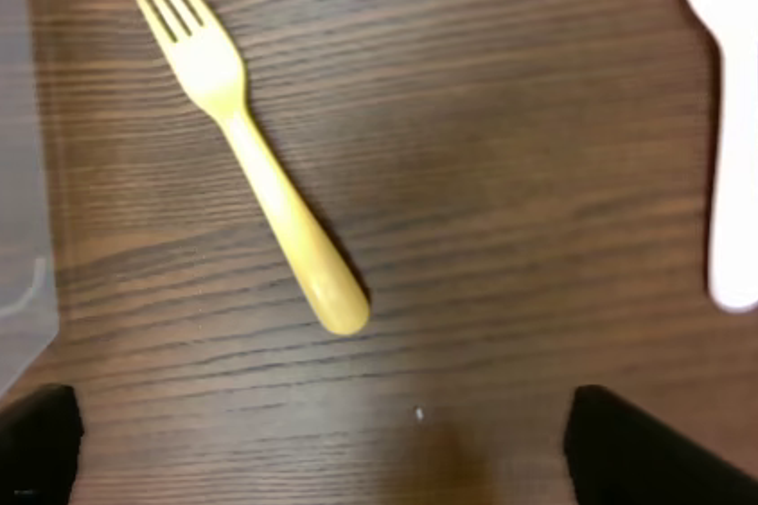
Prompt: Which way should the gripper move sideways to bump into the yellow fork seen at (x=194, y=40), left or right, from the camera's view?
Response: Left.

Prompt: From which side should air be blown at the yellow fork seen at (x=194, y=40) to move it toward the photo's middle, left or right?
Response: Left.

